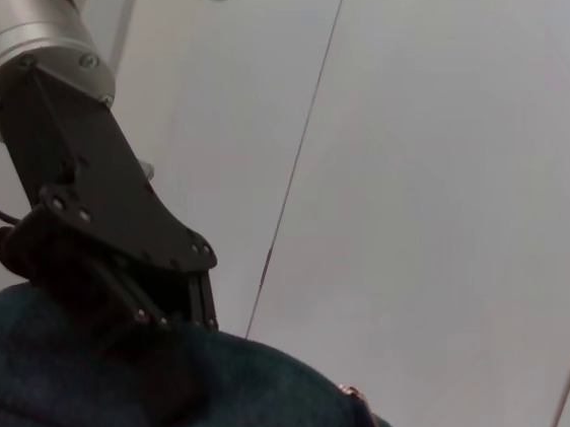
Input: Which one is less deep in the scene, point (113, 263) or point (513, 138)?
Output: Point (113, 263).
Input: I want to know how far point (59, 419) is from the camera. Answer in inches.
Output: 7.3 inches.
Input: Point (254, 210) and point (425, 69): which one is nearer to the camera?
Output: Point (425, 69).
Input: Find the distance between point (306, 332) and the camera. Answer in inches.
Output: 23.9 inches.
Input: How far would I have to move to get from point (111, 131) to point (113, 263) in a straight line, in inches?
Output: 3.1 inches.
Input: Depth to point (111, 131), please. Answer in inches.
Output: 10.0 inches.
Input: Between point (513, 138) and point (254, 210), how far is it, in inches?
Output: 13.5 inches.
